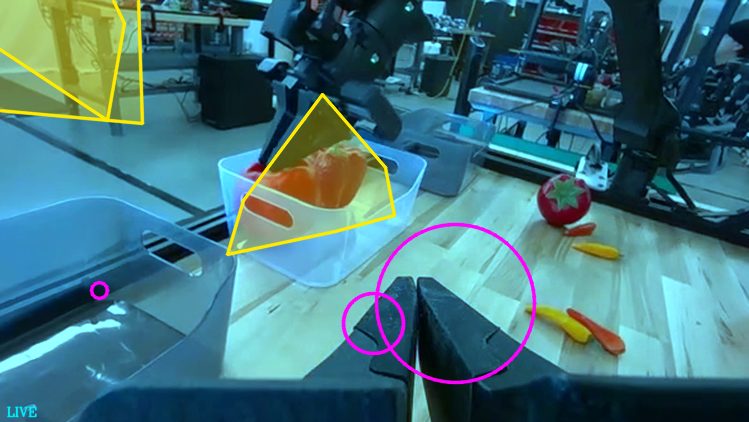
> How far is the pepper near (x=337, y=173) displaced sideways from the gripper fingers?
5.8 centimeters to the left.
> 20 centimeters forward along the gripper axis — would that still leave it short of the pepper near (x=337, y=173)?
Yes.
